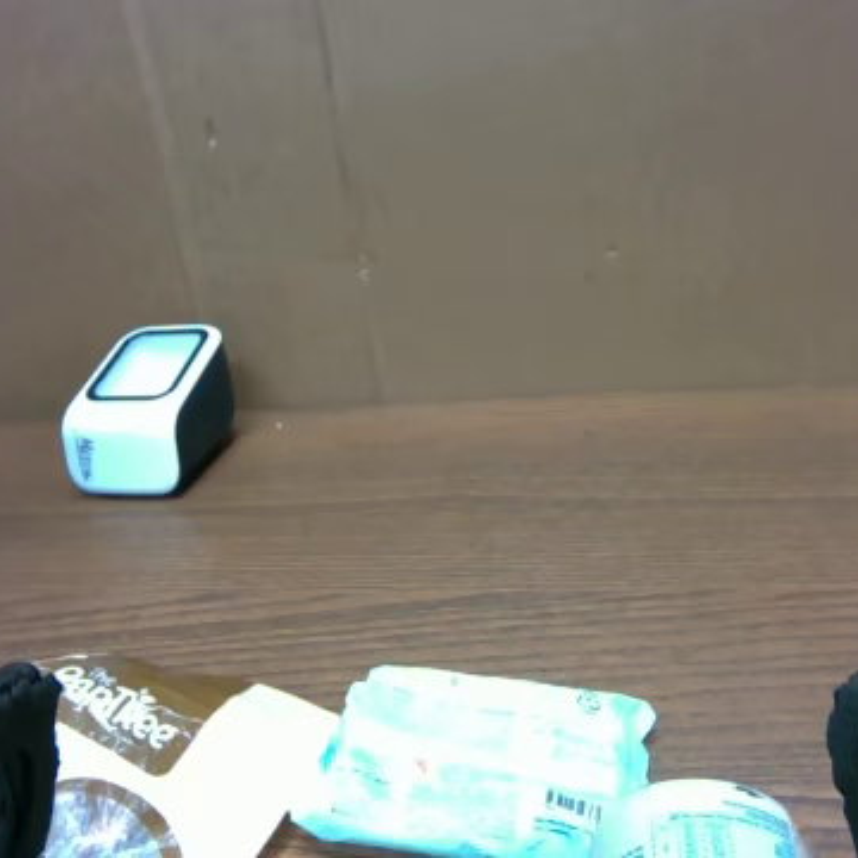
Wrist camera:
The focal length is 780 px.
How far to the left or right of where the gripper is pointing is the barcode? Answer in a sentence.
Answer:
I need to move sideways to line up with the barcode, and the move is 3.3 centimetres right.
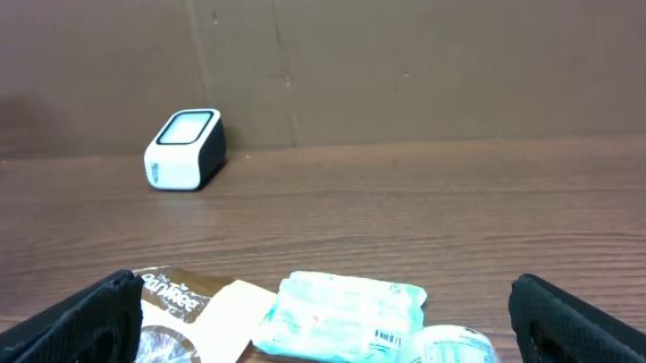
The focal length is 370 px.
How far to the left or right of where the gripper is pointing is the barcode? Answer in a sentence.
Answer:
I need to move sideways to line up with the barcode, and the move is 3.9 centimetres right.
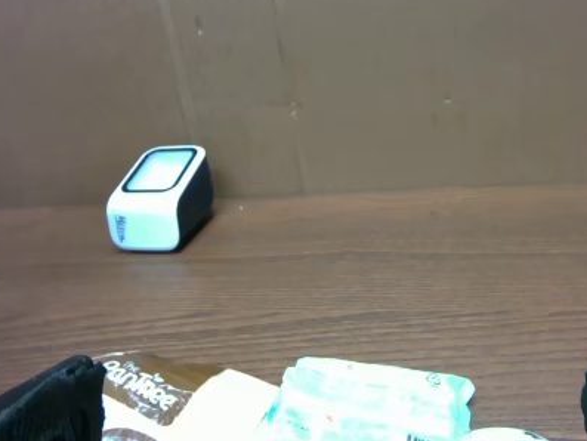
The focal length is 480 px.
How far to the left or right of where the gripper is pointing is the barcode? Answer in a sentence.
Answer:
I need to move sideways to line up with the barcode, and the move is 3.2 centimetres right.
